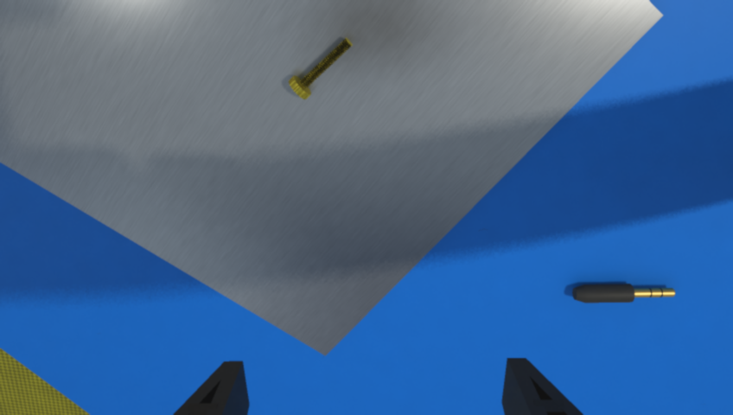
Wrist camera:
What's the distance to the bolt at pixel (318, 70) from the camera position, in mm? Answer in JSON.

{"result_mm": 306}

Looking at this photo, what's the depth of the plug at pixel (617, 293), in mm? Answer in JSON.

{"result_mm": 374}

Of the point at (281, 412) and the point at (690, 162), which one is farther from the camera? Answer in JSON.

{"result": "point at (281, 412)"}

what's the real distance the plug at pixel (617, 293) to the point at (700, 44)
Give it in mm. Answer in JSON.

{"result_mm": 166}

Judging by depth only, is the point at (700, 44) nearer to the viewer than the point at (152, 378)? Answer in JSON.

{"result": true}

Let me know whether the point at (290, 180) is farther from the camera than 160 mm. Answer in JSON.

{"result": true}

